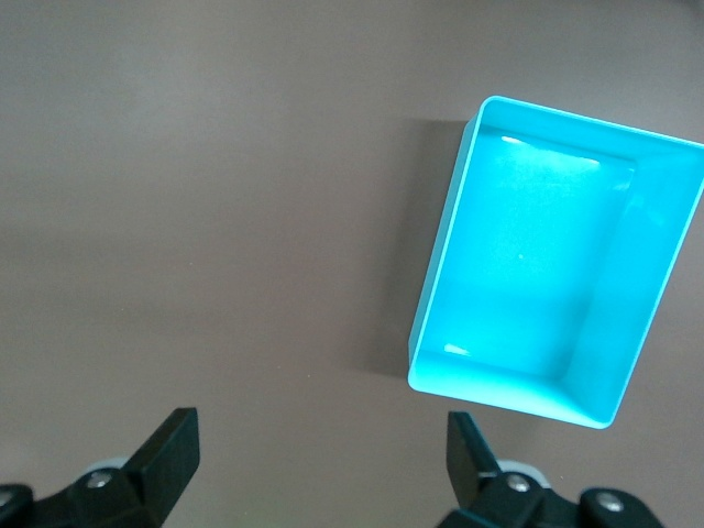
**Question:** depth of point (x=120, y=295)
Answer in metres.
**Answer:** roughly 0.565 metres

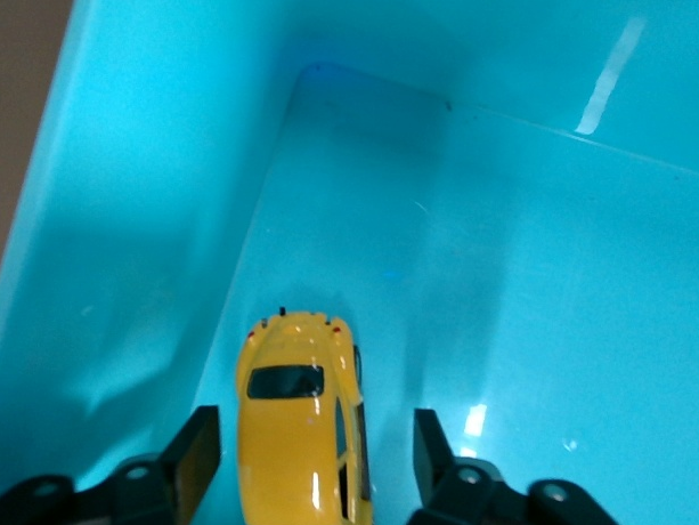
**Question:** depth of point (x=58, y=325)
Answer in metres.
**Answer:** roughly 0.099 metres

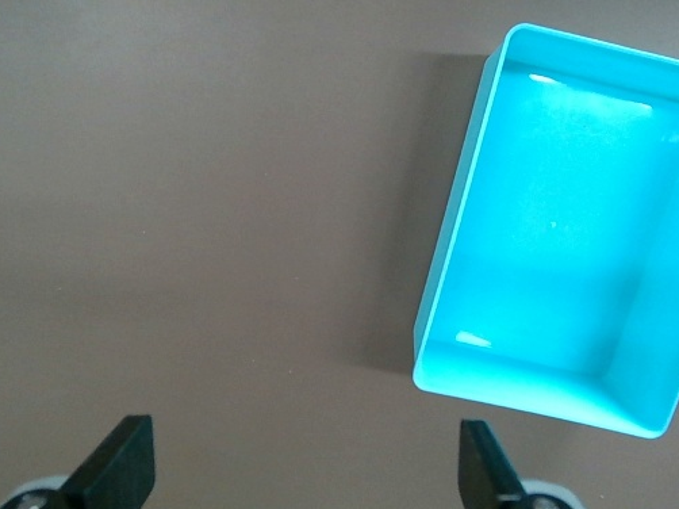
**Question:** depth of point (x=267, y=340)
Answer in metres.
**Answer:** roughly 0.577 metres

